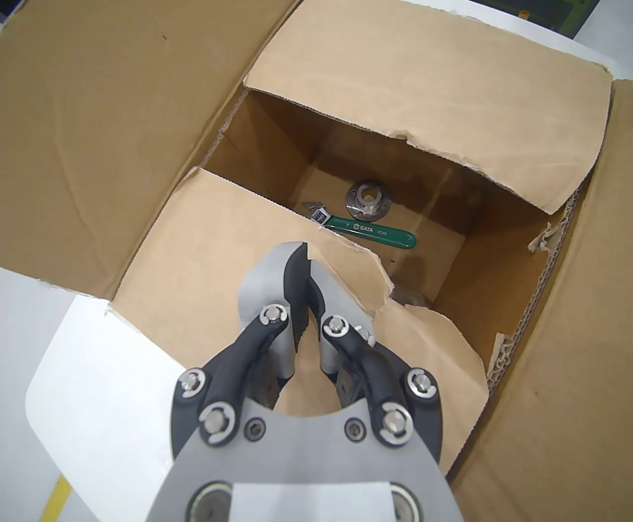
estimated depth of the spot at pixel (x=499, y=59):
5 inches
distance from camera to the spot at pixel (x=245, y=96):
7 inches
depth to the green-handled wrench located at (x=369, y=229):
11 inches
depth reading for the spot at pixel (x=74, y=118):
5 inches
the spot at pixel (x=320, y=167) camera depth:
13 inches
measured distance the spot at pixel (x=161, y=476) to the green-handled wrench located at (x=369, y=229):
17 inches
